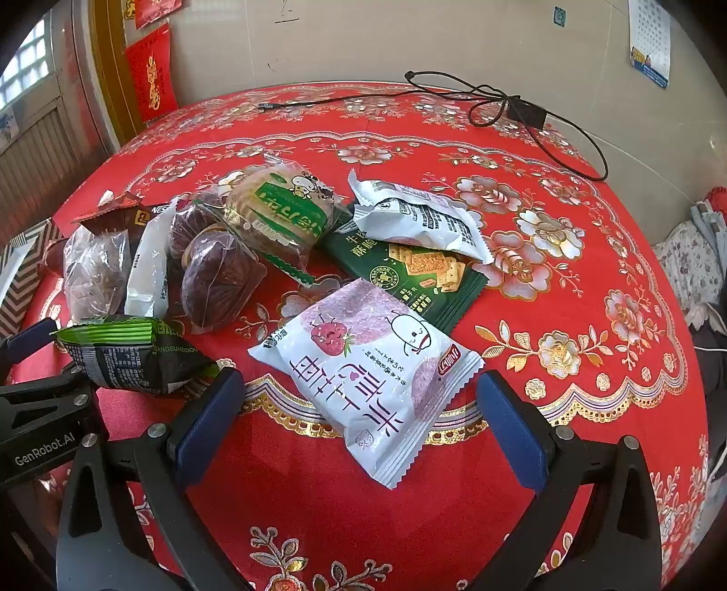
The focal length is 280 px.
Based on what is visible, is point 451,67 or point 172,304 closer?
point 172,304

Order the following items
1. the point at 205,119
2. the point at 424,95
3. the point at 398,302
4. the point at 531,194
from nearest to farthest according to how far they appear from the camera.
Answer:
the point at 398,302, the point at 531,194, the point at 205,119, the point at 424,95

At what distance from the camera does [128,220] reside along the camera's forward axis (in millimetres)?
118

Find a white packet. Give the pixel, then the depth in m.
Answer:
[418,218], 0.131 m

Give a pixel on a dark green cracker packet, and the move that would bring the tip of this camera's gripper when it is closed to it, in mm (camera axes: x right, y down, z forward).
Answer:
[418,273], offset (28, -48, 7)

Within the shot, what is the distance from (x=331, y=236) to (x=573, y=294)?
0.16 m

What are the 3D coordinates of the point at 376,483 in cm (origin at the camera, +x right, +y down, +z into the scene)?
(0.7, 7.1, 9.1)

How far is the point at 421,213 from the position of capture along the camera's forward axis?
0.438ft

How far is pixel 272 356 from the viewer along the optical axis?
10.3 cm

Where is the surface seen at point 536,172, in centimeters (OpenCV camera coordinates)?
(18.6, -13.2, 23.1)

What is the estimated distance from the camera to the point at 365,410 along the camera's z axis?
9.2 cm

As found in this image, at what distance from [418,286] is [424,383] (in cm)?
5.0

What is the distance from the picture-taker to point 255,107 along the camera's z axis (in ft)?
1.14

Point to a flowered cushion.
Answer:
(691, 259)

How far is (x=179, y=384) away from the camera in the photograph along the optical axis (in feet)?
0.31

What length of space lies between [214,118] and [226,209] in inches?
14.48

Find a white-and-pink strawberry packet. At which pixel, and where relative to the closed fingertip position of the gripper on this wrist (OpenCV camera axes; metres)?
[364, 368], offset (0.001, -0.011, -0.029)

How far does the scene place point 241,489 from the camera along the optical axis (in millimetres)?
87

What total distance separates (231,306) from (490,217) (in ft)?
0.57

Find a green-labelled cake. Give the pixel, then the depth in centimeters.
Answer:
(282, 214), 12.1 centimeters

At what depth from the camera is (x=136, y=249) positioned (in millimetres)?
122

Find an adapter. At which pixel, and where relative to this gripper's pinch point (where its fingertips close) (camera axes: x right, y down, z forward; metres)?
(523, 114), offset (0.264, -0.333, 0.194)

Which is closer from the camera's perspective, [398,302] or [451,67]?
[398,302]
